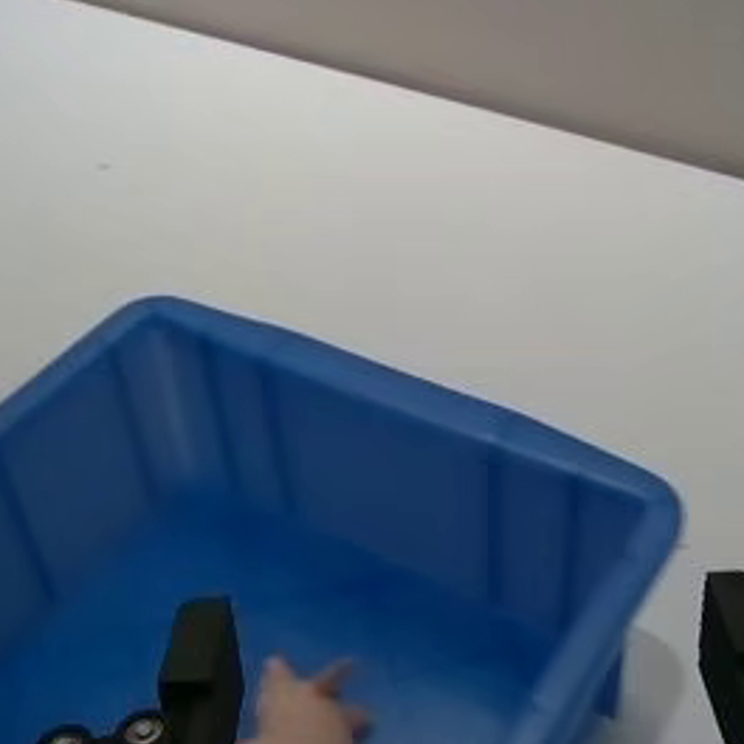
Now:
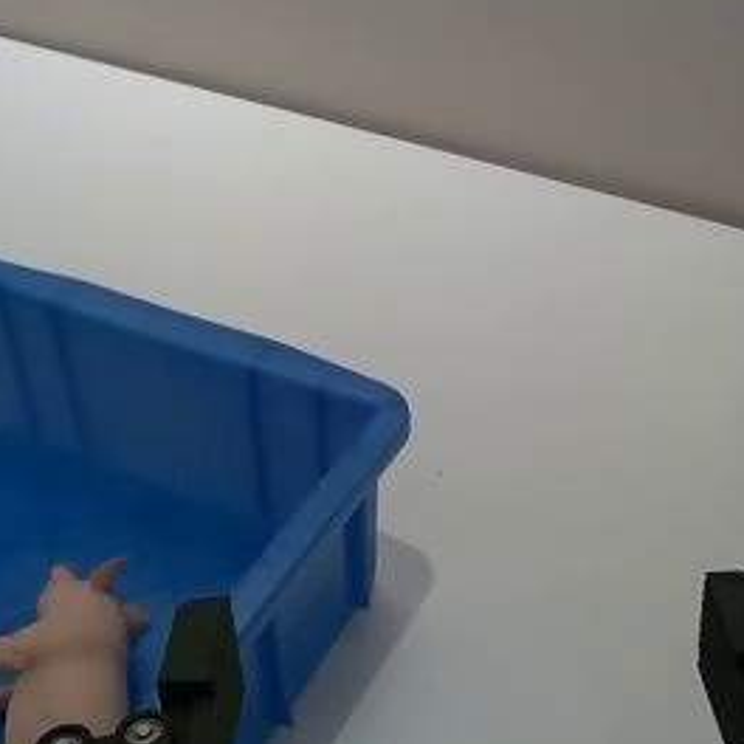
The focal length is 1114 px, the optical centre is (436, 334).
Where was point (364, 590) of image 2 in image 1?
[611, 696]
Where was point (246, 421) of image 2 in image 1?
[481, 501]
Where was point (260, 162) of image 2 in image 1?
[455, 168]
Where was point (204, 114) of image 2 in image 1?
[391, 113]
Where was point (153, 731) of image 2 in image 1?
on the gripper
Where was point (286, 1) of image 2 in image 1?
out of view
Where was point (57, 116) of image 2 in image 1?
[238, 116]
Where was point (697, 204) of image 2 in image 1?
out of view
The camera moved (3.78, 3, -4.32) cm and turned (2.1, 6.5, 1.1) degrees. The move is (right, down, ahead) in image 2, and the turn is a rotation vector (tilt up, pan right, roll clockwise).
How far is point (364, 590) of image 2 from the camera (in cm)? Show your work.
Same point in image 1: (611, 696)
Lens distortion: small
Corrected for the turn = (611, 696) rotated by (-2.1, -6.5, -1.1) degrees = (492, 735)
Shift in y = 735 - 590 = 145 px
Pixels from centre = 735 - 334 = 401 px
Depth = (focal length × move down - pixels from centre × move ahead) / shift = (1114 × 3 - 401 × (-4.32)) / 145 = (3342 - (-1732.32)) / 145 = 5074.32 / 145 = 35.0 cm
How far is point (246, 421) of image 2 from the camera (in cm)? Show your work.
Same point in image 1: (481, 501)
Lens distortion: small
Corrected for the turn = (481, 501) rotated by (-2.1, -6.5, -1.1) degrees = (358, 544)
Shift in y = 544 - 421 = 123 px
Pixels from centre = 544 - 334 = 210 px
Depth = (focal length × move down - pixels from centre × move ahead) / shift = (1114 × 3 - 210 × (-4.32)) / 123 = (3342 - (-907.2)) / 123 = 4249.2 / 123 = 34.5 cm
